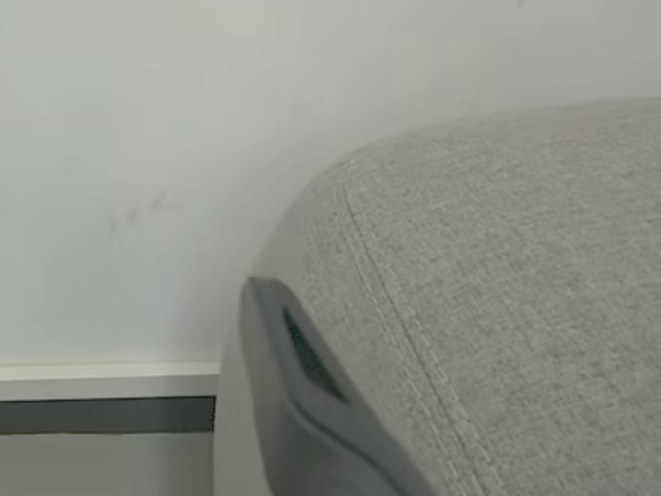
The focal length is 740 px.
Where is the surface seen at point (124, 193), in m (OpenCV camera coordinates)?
(-0.135, -0.036, 0.471)

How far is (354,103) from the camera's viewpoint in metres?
0.48

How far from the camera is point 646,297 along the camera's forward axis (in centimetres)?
22.4

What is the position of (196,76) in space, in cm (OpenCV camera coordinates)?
(-8.0, -10.4, 43.9)

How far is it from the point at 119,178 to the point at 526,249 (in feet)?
0.97

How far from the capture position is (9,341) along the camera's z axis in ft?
1.70

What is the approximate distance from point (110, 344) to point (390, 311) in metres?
0.35

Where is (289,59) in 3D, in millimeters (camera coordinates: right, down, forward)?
(-26, -112, 449)

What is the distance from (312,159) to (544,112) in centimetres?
18.6

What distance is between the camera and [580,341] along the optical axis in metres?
0.21

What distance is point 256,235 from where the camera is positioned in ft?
1.69

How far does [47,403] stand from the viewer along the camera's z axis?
1.813 feet

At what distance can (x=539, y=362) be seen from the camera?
0.21 metres

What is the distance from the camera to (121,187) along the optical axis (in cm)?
46.8

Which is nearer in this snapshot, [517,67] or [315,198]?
[315,198]

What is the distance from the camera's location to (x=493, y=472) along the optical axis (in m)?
0.19

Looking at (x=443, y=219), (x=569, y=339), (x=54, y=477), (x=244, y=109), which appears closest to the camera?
(x=569, y=339)

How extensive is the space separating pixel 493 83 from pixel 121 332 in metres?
0.30

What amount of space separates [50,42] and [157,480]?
34.0 cm

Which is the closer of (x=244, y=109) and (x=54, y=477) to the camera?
(x=244, y=109)

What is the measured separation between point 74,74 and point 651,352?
0.33 m

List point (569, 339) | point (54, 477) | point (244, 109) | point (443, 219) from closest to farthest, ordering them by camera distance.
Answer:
point (569, 339) < point (443, 219) < point (244, 109) < point (54, 477)
